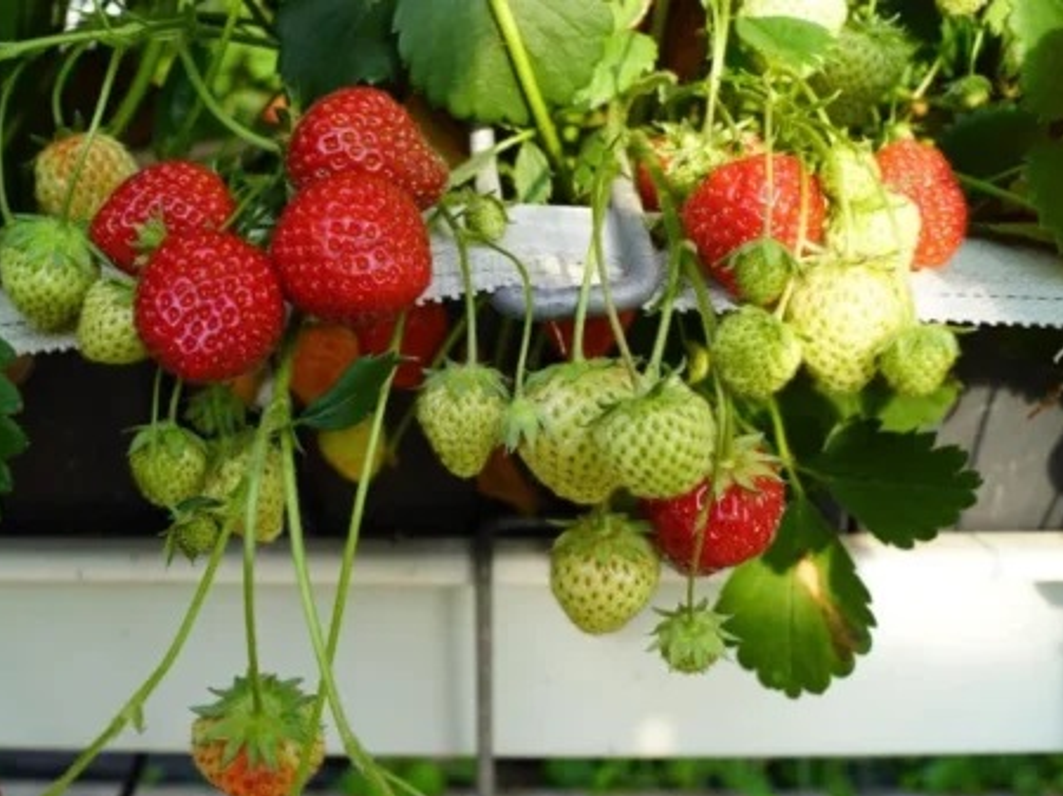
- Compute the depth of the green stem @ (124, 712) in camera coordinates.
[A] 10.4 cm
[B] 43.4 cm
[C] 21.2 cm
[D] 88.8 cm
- B
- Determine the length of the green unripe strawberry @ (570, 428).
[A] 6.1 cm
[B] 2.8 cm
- B
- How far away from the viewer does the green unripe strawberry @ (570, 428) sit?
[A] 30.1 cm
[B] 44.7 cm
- B
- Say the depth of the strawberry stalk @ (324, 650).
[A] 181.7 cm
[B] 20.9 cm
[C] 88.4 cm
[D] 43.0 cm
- D
